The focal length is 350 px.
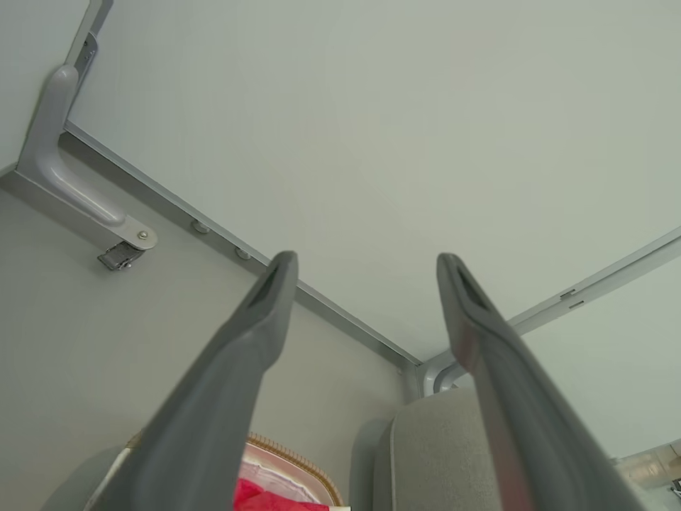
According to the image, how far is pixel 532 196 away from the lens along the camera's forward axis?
61.5cm

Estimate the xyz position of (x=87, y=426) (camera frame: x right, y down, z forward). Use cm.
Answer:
(-32.4, 22.0, 44.8)

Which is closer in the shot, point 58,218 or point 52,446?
point 52,446

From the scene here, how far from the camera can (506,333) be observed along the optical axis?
0.07 m

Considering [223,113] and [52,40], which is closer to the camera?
[52,40]

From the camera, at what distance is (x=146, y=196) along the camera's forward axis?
710 mm

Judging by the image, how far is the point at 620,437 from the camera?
1.10m

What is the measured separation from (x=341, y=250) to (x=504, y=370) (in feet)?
2.13

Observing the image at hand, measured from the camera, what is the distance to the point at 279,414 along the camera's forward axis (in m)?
0.65

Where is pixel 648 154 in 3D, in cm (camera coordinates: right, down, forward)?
(53.2, -17.5, 54.8)

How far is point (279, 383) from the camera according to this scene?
68.7 centimetres

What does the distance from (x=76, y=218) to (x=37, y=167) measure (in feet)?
0.40

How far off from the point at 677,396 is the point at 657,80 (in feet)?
3.36

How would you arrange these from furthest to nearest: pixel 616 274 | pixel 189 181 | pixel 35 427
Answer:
pixel 616 274 → pixel 189 181 → pixel 35 427

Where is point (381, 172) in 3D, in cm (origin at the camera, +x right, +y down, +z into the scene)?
(7.5, -14.9, 60.3)

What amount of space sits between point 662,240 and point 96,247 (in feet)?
3.54

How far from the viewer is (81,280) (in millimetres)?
541

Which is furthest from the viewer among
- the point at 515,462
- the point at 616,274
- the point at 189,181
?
the point at 616,274

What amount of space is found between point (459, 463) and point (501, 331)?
1.833ft

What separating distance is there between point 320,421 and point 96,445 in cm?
38.6

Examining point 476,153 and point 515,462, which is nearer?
point 515,462

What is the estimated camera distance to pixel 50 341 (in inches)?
18.53

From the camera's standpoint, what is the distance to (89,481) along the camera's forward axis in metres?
0.42
